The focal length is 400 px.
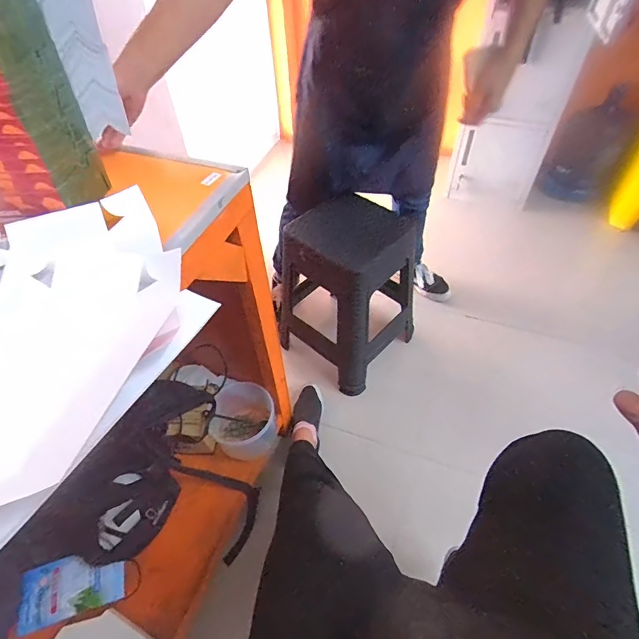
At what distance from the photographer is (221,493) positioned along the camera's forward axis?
100.6 cm

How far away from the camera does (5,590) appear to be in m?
0.833

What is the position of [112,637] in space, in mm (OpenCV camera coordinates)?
(-409, 629, 784)

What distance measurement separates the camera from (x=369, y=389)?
4.228ft

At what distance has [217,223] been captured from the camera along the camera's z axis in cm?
56.2

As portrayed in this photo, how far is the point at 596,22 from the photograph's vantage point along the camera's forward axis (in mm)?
1426

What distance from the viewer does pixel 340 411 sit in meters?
1.327

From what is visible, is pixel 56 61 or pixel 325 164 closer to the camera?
pixel 56 61

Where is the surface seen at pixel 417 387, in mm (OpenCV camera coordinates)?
(312, 215, 1260)

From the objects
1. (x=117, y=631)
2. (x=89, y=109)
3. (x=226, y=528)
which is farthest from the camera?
(x=226, y=528)

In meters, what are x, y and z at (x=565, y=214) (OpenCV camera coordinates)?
(1.183, -0.508, 1.907)

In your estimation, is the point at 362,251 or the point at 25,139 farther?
the point at 362,251

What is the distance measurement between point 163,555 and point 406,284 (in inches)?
40.71

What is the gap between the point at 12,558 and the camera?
854 mm

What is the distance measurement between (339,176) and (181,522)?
1024mm

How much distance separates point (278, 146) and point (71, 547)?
2150mm

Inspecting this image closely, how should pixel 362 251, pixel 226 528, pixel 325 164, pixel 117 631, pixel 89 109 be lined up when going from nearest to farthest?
pixel 89 109 < pixel 117 631 < pixel 226 528 < pixel 325 164 < pixel 362 251

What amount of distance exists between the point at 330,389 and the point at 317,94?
0.861 m

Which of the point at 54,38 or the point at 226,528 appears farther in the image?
the point at 226,528

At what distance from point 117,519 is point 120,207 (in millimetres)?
756

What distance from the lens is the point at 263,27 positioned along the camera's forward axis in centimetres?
219.7

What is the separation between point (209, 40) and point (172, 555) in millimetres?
2685

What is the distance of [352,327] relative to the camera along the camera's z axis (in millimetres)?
1194
